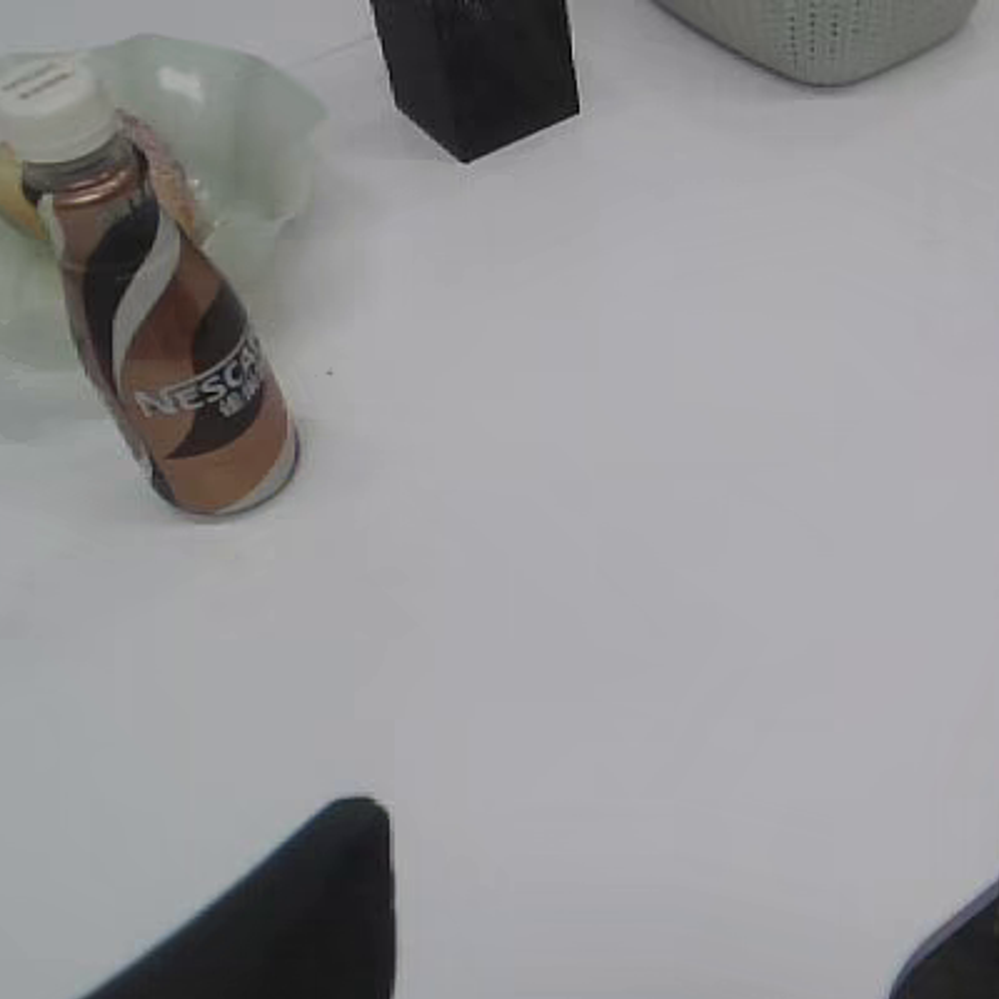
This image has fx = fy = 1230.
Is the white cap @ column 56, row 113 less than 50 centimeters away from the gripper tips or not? Yes
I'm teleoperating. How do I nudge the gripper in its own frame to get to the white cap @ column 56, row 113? Left by 18.3 centimeters / up by 6.4 centimeters / forward by 27.8 centimeters
